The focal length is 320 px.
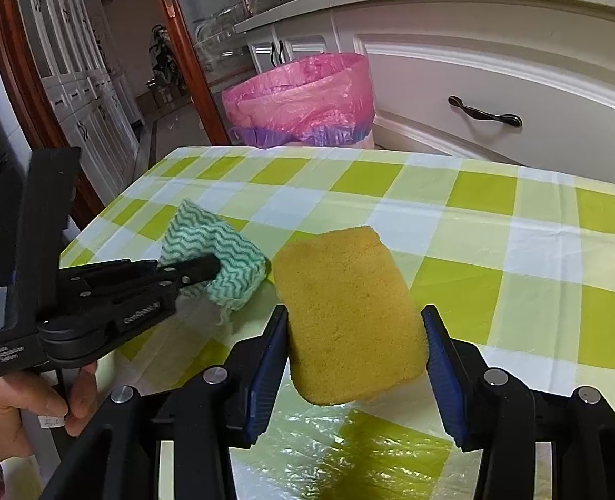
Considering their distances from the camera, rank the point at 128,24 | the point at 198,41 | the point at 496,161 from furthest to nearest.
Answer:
1. the point at 128,24
2. the point at 198,41
3. the point at 496,161

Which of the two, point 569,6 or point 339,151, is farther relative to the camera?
point 339,151

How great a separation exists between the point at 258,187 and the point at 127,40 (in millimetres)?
5534

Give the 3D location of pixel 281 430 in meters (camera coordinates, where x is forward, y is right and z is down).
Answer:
(0.157, -0.017, 0.097)

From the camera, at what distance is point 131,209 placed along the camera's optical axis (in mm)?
440

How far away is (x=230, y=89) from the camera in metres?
0.497

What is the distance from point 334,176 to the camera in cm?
32.2

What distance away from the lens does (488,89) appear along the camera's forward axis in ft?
1.108

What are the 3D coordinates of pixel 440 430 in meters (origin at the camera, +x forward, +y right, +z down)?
(0.131, 0.061, 0.089)

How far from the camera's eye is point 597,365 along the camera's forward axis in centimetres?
11.4

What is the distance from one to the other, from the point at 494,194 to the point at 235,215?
9.66 inches

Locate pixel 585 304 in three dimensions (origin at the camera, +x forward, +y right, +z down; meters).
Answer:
(0.141, 0.164, 0.036)

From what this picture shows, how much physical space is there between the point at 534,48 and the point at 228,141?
1.424m

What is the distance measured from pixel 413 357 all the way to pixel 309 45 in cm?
83.0

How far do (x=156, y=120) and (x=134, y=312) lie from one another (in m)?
5.017

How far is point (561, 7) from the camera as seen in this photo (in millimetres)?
174

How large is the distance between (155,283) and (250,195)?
0.622ft

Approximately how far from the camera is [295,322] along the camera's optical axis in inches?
4.51

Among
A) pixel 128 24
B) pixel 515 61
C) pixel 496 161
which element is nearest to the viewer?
pixel 515 61

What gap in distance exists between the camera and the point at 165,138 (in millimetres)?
3150

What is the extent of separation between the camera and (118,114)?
106.13 inches

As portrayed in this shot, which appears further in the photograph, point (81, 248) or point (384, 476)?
point (81, 248)

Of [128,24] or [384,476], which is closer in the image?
[384,476]
